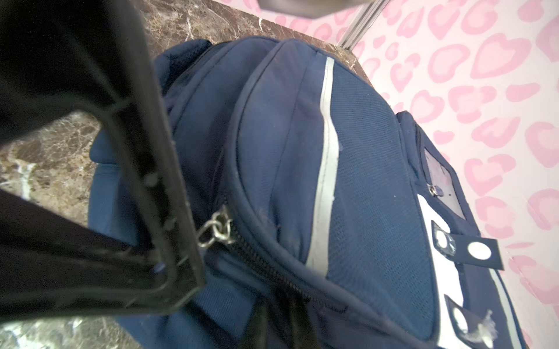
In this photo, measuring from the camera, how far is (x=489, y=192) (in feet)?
1.267

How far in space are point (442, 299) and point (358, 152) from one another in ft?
0.345

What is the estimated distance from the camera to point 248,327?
6.6 centimetres

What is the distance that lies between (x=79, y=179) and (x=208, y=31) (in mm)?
270

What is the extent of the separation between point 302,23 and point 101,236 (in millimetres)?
633

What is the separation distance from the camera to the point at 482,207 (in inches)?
15.56

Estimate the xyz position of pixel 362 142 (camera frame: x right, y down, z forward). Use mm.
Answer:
(63, -22, 145)

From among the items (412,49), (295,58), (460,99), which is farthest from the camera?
(412,49)

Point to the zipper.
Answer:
[265, 265]

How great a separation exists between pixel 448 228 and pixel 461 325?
0.278 ft

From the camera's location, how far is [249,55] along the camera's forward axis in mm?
142

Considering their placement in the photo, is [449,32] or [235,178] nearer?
[235,178]

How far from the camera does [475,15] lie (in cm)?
38.8

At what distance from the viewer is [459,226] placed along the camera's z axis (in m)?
0.190

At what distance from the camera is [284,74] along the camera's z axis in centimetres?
13.0

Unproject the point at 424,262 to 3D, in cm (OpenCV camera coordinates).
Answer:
(9.4, 5.2, 12.5)

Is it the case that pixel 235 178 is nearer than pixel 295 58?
Yes

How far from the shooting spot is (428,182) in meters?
0.208
